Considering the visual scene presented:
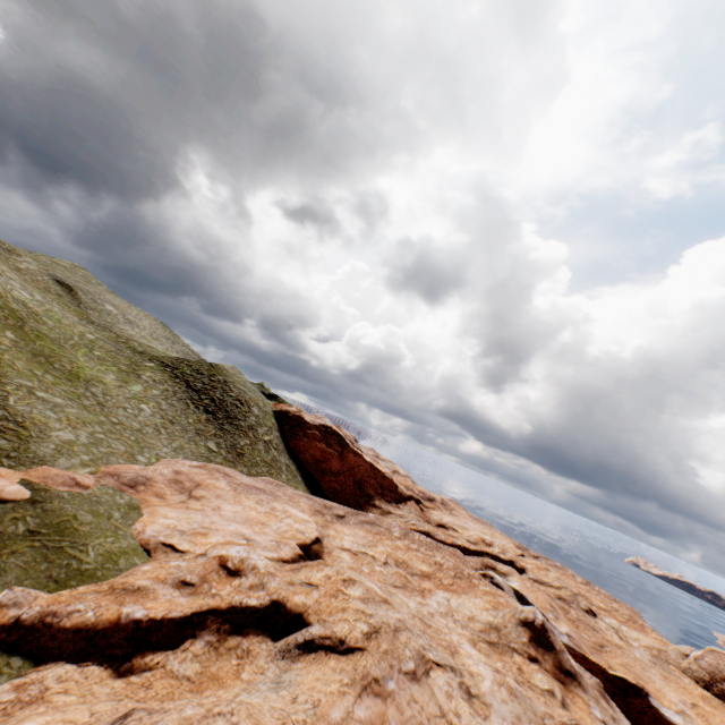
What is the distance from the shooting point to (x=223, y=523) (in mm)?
25547

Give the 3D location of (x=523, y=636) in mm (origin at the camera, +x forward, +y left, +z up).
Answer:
(27297, -12156, -20601)

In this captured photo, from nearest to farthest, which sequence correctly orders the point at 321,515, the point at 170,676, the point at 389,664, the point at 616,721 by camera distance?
the point at 170,676 → the point at 389,664 → the point at 616,721 → the point at 321,515

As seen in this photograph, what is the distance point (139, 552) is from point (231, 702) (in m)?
11.9

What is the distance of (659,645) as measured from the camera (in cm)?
5269

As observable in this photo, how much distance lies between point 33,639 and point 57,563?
356 centimetres

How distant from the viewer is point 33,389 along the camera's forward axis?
27.1 metres

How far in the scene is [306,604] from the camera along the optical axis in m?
19.0

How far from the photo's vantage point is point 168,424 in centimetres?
3681

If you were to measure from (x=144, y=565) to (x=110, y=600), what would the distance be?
10.7 feet

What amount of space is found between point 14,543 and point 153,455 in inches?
548

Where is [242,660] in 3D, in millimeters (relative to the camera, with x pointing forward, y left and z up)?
(15961, 5262, -13143)

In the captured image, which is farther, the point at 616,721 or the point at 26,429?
the point at 616,721

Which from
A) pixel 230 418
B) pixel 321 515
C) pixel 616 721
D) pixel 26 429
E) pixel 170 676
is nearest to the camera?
pixel 170 676

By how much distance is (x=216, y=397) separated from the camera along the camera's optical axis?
46.1m

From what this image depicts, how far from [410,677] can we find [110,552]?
53.6ft

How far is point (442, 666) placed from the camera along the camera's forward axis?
757 inches

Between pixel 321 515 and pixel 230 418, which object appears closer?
pixel 321 515

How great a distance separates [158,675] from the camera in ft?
46.9

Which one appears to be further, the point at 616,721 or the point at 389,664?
the point at 616,721

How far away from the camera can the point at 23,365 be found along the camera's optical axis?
28844 mm

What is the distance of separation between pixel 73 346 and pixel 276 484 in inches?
1024

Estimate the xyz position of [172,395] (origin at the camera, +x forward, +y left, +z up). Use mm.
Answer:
(42375, 22181, -3906)
